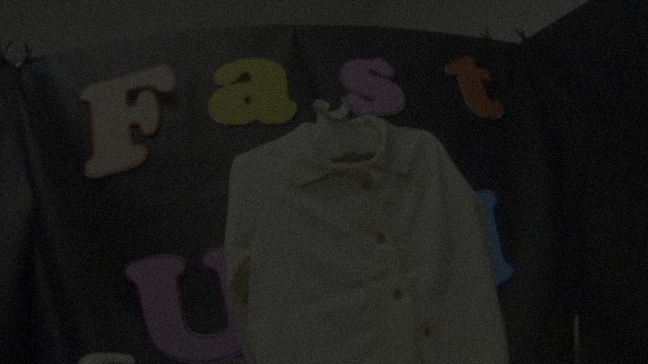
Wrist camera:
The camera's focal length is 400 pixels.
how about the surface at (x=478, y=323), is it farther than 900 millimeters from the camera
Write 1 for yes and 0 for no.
0
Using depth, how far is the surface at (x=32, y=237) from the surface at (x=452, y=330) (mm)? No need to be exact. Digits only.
909
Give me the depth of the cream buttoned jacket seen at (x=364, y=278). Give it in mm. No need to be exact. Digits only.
571
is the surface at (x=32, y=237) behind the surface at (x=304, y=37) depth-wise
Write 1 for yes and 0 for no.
0
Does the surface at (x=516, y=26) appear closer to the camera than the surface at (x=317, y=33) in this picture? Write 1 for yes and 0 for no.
0
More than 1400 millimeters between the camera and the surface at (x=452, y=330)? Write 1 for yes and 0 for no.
0
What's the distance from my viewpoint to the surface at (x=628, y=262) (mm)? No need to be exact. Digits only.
891
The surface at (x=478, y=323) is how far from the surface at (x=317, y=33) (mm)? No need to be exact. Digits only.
996
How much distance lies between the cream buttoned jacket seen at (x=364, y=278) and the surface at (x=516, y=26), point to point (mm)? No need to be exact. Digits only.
1364
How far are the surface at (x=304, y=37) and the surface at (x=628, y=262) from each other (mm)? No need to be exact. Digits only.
1192
